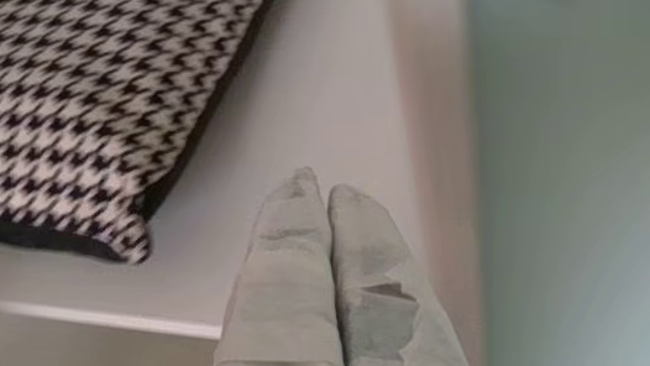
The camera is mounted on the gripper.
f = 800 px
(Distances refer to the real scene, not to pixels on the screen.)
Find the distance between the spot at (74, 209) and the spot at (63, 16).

0.168 meters

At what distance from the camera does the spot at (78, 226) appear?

0.521 meters

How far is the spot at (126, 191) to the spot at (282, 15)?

0.314 meters

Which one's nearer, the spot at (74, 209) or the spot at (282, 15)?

The spot at (74, 209)

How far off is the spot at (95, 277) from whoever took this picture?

0.595 meters

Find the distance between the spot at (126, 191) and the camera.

0.503 meters

